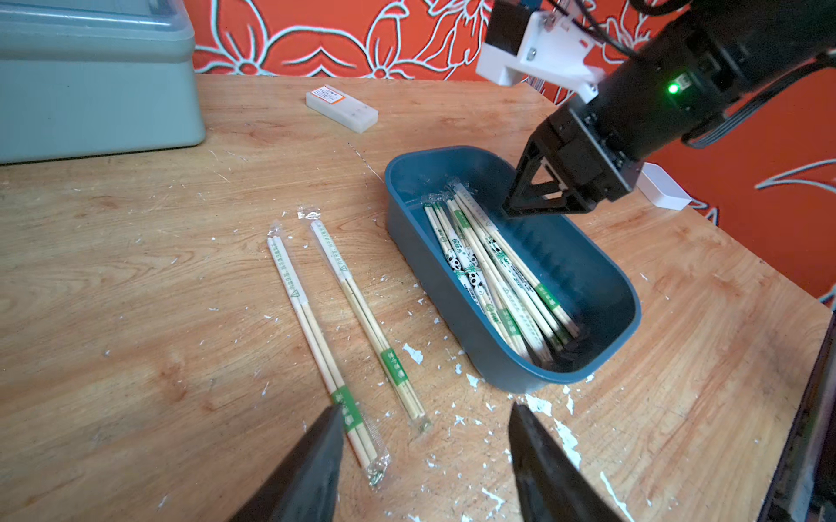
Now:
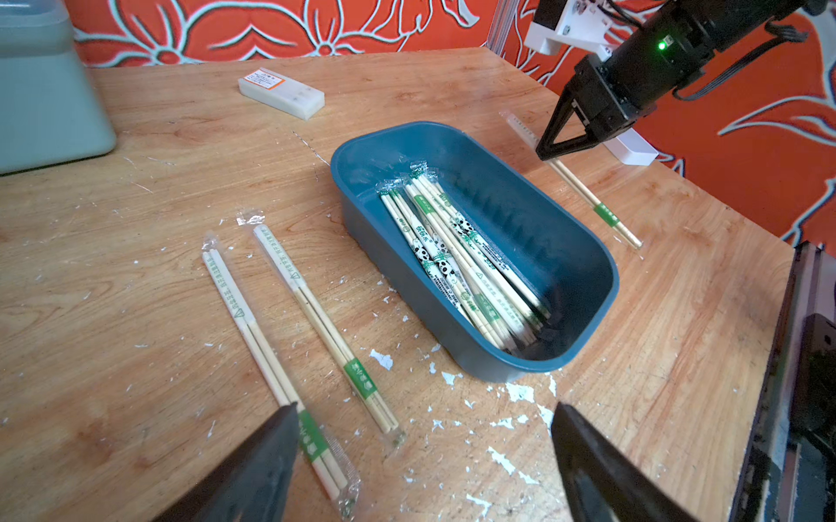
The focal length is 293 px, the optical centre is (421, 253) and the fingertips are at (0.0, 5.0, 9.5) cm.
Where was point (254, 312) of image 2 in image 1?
[307, 295]
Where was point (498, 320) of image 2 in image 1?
[518, 336]
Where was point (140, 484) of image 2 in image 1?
[206, 423]
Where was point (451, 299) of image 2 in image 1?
[478, 307]
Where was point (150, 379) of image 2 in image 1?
[218, 338]
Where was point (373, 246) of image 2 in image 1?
[413, 252]
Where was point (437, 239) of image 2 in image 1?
[469, 252]
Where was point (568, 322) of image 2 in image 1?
[587, 348]
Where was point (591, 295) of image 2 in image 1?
[611, 326]
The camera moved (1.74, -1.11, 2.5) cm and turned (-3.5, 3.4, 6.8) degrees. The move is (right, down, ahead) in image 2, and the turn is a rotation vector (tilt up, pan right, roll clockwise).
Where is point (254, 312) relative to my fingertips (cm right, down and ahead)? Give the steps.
Same point in image 1: (307, 295)
Lens distortion: small
Corrected for the turn = (307, 295) rotated by (3.5, -3.4, -6.8) degrees = (292, 292)
Parallax in x = 292 − 254 = 38 px
Pixels from centre = 292 − 421 = -129 px
Depth = (focal length × move right − pixels from centre × move ahead) / parallax = (293 × 1.74 − (-129) × 2.5) / 38 = (509.82 − (-322.5)) / 38 = 832.32 / 38 = 21.9 cm
Right of the camera ≈ -12.5 cm
Down from the camera ≈ 4.2 cm
Offset = (right, down, depth) − fingertips = (-12.5, 4.2, 21.9) − (0.0, 5.0, 9.5) = (-12.5, -0.8, 12.4) cm
Between the fingers? no
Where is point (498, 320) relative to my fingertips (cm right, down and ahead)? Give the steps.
Same point in image 1: (518, 336)
Lens distortion: small, but non-square pixels can throw off triangulation
Estimated depth ≈ 25.8 cm
Right of the camera ≈ 6.8 cm
Down from the camera ≈ 5.6 cm
Offset = (right, down, depth) − fingertips = (6.8, 5.6, 25.8) − (0.0, 5.0, 9.5) = (6.8, 0.6, 16.3) cm
Between the fingers? no
